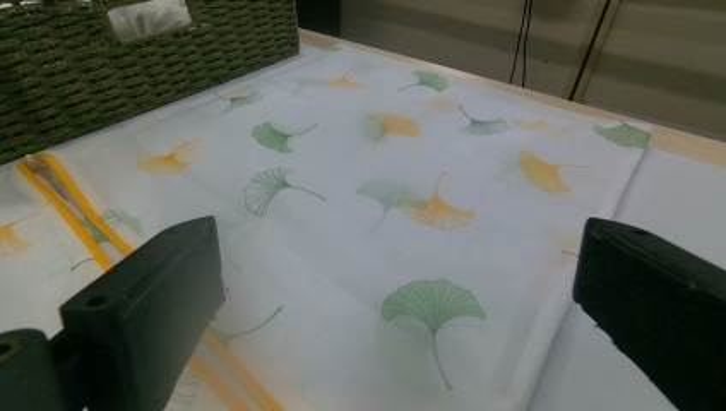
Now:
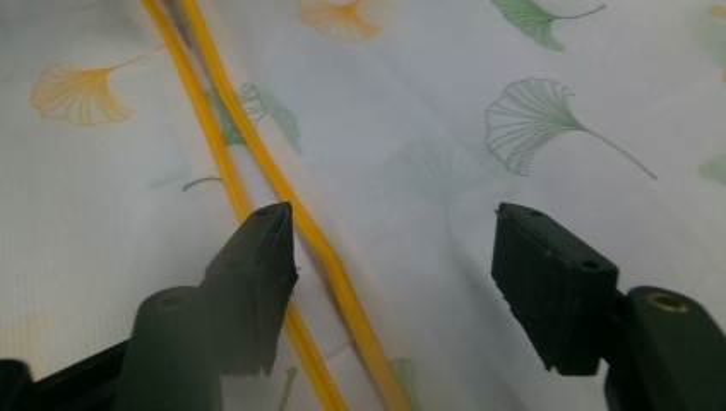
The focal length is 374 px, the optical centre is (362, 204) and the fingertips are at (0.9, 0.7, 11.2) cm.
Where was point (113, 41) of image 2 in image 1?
[11, 208]
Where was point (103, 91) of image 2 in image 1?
[11, 235]
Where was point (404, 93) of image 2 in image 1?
[202, 192]
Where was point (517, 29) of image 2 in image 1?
[265, 146]
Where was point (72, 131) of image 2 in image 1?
out of view
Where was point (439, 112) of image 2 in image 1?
[220, 197]
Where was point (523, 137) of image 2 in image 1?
[262, 198]
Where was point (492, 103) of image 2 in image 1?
[246, 186]
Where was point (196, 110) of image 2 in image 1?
[75, 231]
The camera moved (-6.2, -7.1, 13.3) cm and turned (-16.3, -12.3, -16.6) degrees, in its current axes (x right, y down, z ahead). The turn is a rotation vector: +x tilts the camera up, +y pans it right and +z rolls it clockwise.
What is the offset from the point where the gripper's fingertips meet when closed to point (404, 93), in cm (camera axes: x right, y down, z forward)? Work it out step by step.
Match in image 1: (202, 192)
Lens distortion: small
Corrected for the turn = (202, 192) rotated by (16.3, 12.3, 16.6) degrees = (308, 52)
Parallax in x = 308 − 404 = -96 px
Pixels from centre = 308 − 362 = -54 px
Depth = (focal length × move right − pixels from centre × move ahead) ÷ parallax = (374 × (-6.2) − (-54) × 13.3) ÷ (-96) = (-2318.8 − (-718.2)) ÷ (-96) = -1600.6 ÷ (-96) = 16.7 cm
Right of the camera = (x − centre x) × depth ÷ focal length = (404 − 362) × 16.7 ÷ 374 = 1.9 cm
Down from the camera = (y − centre y) × depth ÷ focal length = (93 − 204) × 16.7 ÷ 374 = -5.0 cm
From the fingertips = (right, down, depth) − fingertips = (1.9, -5.0, 16.7) − (0.9, 0.7, 11.2) = (1.0, -5.7, 5.5) cm
Is that point where the fingertips would close? no
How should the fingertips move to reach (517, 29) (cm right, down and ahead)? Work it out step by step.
Match in image 1: (265, 146)
Lens distortion: small
Corrected for the turn = (265, 146) rotated by (16.3, 12.3, 16.6) degrees = (379, 17)
Parallax in x = 379 − 517 = -138 px
Pixels from centre = 379 − 362 = 17 px
Depth = (focal length × move right − pixels from centre × move ahead) ÷ parallax = (374 × (-6.2) − 17 × 13.3) ÷ (-138) = (-2318.8 − 226.1) ÷ (-138) = -2544.9 ÷ (-138) = 18.4 cm
Right of the camera ≈ 7.8 cm
Down from the camera ≈ -8.8 cm
From the fingertips = (right, down, depth) − fingertips = (7.8, -8.8, 18.4) − (0.9, 0.7, 11.2) = (6.9, -9.5, 7.2) cm
Is that point where the fingertips would close? no
